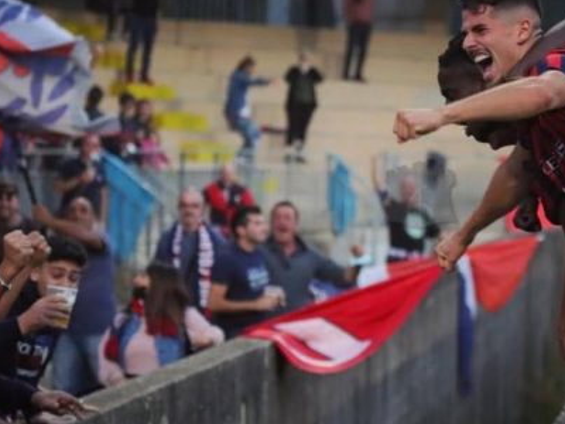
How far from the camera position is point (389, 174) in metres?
20.4

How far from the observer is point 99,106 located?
24.8m

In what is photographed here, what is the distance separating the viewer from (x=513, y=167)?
22.9 ft

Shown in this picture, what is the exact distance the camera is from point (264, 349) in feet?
34.5

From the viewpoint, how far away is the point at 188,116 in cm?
3062

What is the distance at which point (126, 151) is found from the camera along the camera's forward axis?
2166 cm

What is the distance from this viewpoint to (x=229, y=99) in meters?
29.9

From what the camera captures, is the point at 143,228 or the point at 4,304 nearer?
the point at 4,304

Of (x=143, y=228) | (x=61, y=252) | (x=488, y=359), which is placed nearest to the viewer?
(x=61, y=252)

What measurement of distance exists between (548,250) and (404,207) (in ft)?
8.81

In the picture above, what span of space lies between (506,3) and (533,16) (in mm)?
117

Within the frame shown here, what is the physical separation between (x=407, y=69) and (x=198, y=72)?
5002 millimetres

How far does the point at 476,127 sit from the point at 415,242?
12095 millimetres

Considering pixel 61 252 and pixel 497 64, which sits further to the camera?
pixel 61 252

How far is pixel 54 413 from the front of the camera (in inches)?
300

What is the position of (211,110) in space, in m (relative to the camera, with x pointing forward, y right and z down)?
(31.81, -1.13, -1.60)

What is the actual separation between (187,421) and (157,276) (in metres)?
2.31

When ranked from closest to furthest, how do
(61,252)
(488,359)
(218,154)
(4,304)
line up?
1. (4,304)
2. (61,252)
3. (488,359)
4. (218,154)

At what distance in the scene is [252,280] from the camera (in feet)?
42.2

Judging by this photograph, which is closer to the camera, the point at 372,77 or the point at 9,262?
the point at 9,262

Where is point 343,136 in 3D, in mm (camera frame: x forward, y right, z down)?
(33130, 1016, -1250)

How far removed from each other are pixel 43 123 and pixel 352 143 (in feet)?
56.2

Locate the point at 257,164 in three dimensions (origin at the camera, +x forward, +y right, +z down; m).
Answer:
(24.32, -0.30, -0.57)
